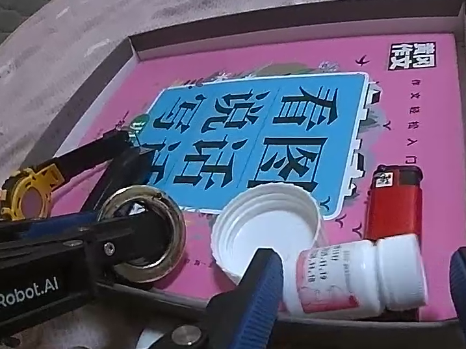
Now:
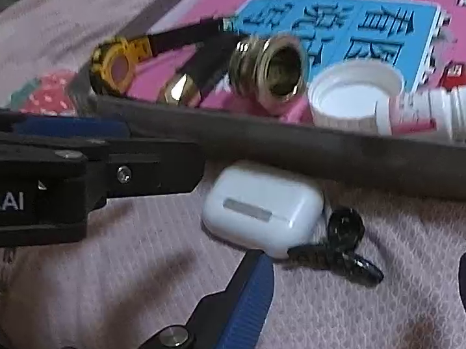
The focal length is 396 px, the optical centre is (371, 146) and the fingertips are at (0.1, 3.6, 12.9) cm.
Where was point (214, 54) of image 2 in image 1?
[120, 177]
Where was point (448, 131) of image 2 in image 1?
[374, 302]
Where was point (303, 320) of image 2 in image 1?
out of view
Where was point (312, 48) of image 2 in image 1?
[223, 159]
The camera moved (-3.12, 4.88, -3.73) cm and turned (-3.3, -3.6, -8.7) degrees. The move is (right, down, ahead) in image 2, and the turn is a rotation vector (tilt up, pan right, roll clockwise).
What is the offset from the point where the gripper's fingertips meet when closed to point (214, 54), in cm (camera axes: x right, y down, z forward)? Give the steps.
Same point in image 1: (120, 177)
Lens distortion: too large to triangulate
Estimated depth ≈ 24.2 cm
Right of the camera ≈ -10.4 cm
Down from the camera ≈ -6.1 cm
Offset = (right, down, depth) − fingertips = (-10.4, -6.1, 24.2) − (0.1, 3.6, 12.9) = (-10.5, -9.7, 11.3) cm
Between the fingers? no
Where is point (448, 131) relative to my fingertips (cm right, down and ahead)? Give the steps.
Same point in image 1: (374, 302)
Lens distortion: small
With the camera's turn undone = (374, 302) rotated by (3.3, 3.6, 8.7) degrees = (377, 277)
Shift in y = 277 − 131 = 146 px
Pixels from centre = 277 − 146 = 131 px
Depth = (focal length × move down − pixels from centre × move ahead) / shift = (396 × 4.88 − 131 × (-3.73)) / 146 = (1932.48 − (-488.63)) / 146 = 2421.11 / 146 = 16.6 cm
Right of the camera = (x − centre x) × depth / focal length = (448 − 371) × 16.6 / 396 = 3.2 cm
Down from the camera = (y − centre y) × depth / focal length = (131 − 146) × 16.6 / 396 = -0.6 cm
Offset = (right, down, depth) − fingertips = (3.2, -0.6, 16.6) − (0.1, 3.6, 12.9) = (3.1, -4.2, 3.7) cm
Between the fingers? no
